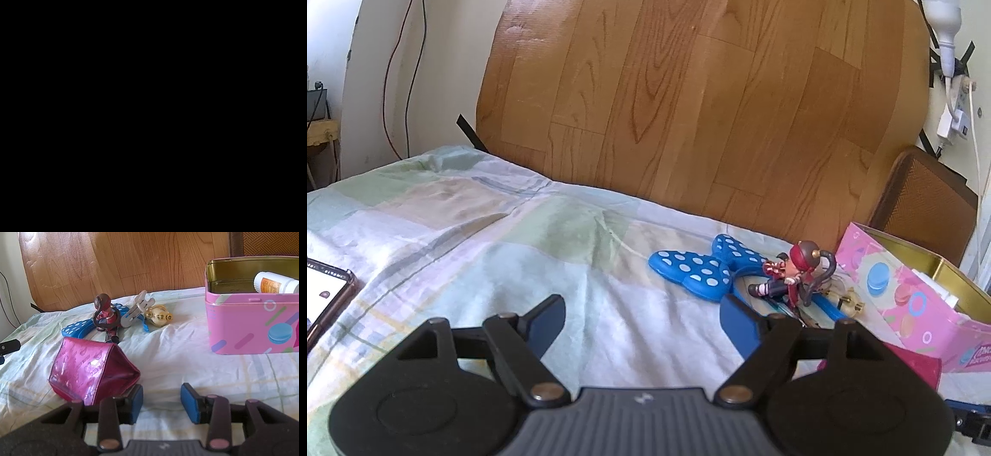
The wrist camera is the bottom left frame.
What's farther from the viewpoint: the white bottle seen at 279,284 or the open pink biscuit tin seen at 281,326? The white bottle.
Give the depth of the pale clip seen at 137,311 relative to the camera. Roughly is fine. 32 cm.
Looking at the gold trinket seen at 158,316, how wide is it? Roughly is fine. 3 cm.
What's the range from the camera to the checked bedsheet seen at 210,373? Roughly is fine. 18 cm.
